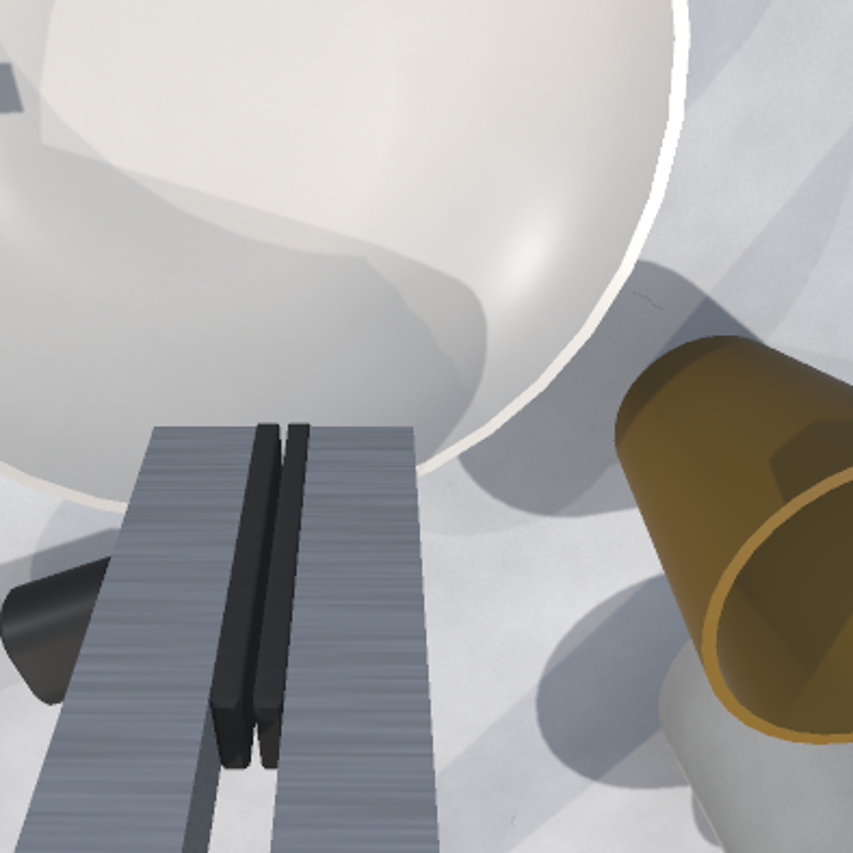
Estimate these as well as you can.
[request] Which way is the cup near (845, 570) from the fingertips, left or right, and how far?
[reply] 13.2 centimeters to the right.
[request] gripper to the bowl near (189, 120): go left or go right?
[reply] Left.
[request] How much farther forward along the gripper's axis is the bowl than the fingertips?
[reply] 12.0 centimeters.
[request] How much further along its pointing direction must the tool tip go to reach the level of the spot at pixel (563, 167)?
[reply] 11.3 centimeters.
